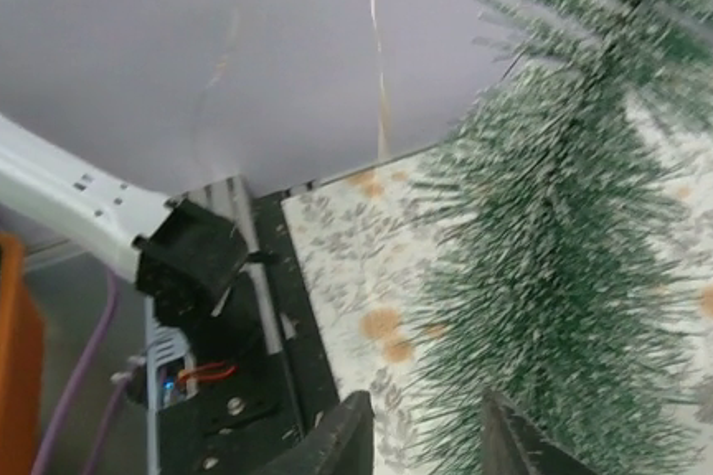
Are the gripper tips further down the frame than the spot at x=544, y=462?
No.

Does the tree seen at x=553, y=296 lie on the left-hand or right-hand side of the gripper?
Right.

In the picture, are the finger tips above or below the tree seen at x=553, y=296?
Below.

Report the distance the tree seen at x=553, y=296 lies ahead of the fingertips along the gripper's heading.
77 mm.

